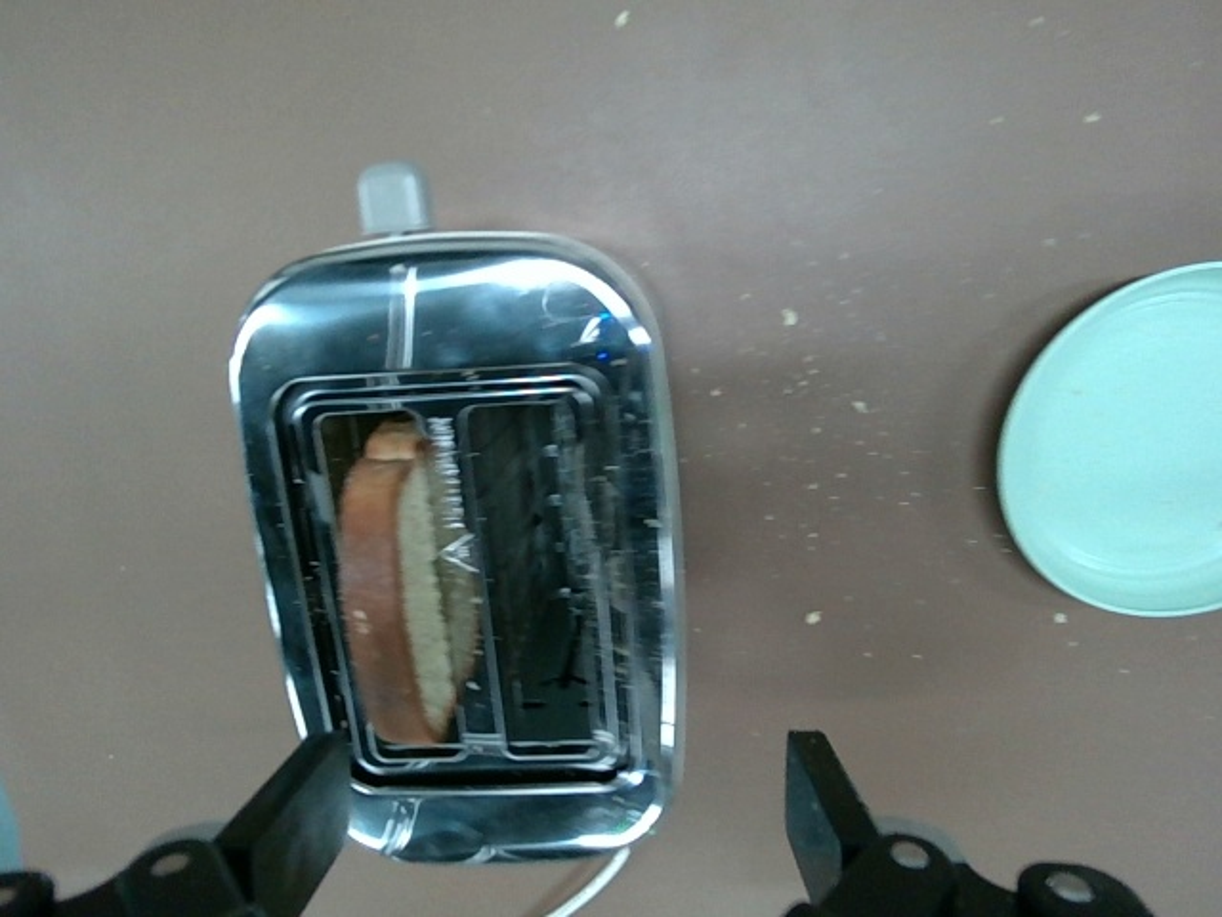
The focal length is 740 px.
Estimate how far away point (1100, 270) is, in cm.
39.6
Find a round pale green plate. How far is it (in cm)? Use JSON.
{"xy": [1110, 457], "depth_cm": 41.8}
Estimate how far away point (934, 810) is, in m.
0.490
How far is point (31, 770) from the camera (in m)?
0.520
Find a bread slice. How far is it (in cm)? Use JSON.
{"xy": [409, 619], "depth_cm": 23.7}
